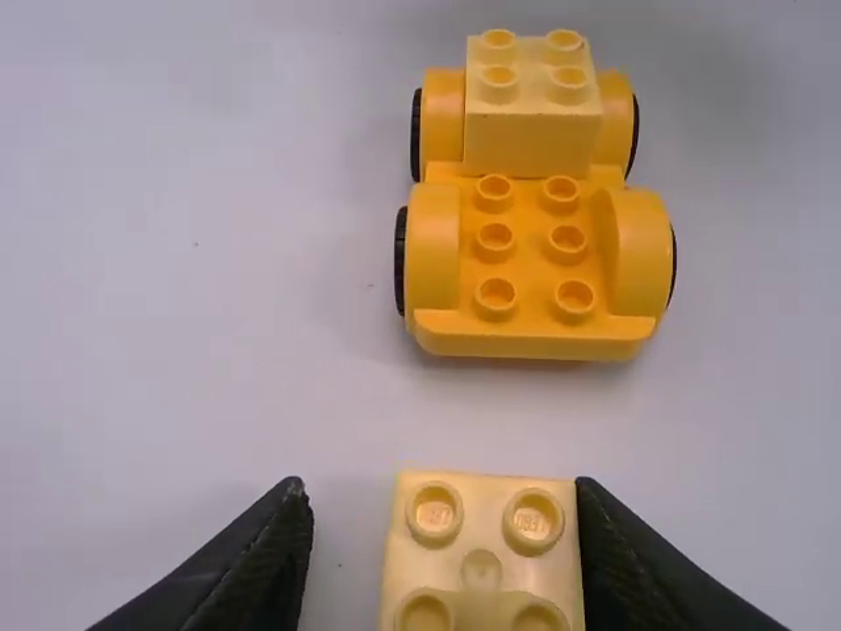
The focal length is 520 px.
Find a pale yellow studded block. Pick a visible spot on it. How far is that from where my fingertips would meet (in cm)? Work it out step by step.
Where the fingertips would meet: at (434, 506), depth ≈ 9.5 cm
Pale yellow studded block: at (482, 558), depth ≈ 8.3 cm
Ahead = object depth - fingertip depth = 8.3 - 9.5 = -1.2 cm
Right of the fingertips ≈ 0.8 cm
Down from the fingertips ≈ 0.4 cm
Distance = √(ahead² + right² + down²) = √((-1.2)² + 0.8² + 0.4²) = 1.5 cm
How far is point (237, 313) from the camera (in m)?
0.136
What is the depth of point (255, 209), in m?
0.158
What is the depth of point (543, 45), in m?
0.129
